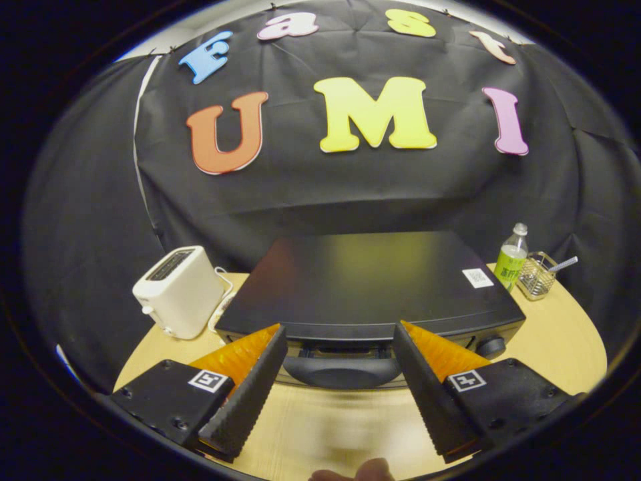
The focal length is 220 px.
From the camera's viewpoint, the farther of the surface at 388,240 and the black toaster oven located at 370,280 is the surface at 388,240.
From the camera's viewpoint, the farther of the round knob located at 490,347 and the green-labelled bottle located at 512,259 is the green-labelled bottle.
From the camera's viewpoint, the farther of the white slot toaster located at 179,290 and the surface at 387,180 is the surface at 387,180.
